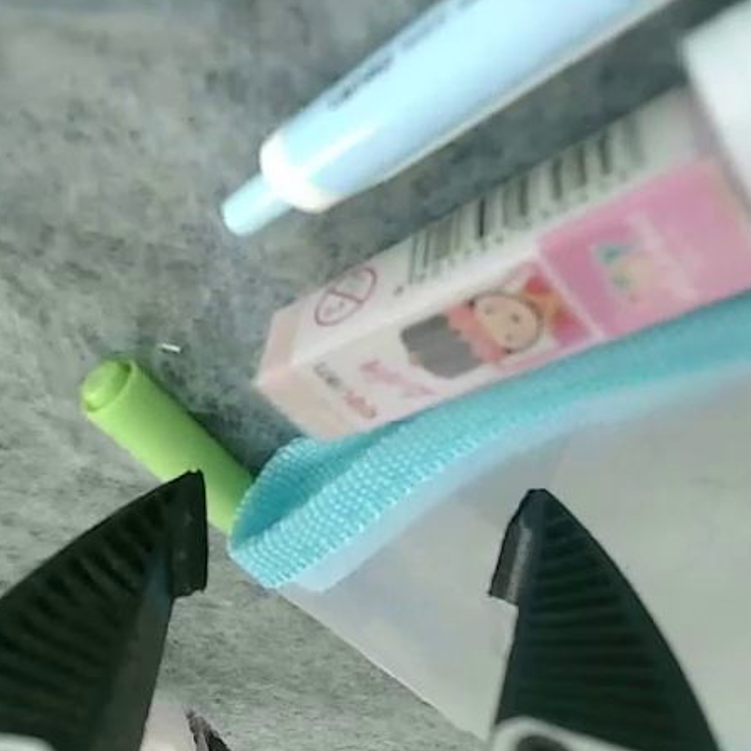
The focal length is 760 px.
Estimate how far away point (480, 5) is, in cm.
6.9
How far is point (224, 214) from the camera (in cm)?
9.5
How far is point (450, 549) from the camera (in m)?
0.144
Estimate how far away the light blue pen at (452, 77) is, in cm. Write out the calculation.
True size ≈ 1.2 cm
Opposite edges: (416, 18), (479, 120)
Size in the image = √((479 − 416)² + (120 − 18)²) = 120 px
Distance = focal length × true size / size in the image = 760 × 1.2 / 120 = 7.6 cm
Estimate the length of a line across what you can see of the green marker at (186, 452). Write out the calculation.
True size ≈ 3.5 cm
Opposite edges: (90, 370), (242, 501)
Size in the image = √((242 − 90)² + (501 − 370)²) = 201 px
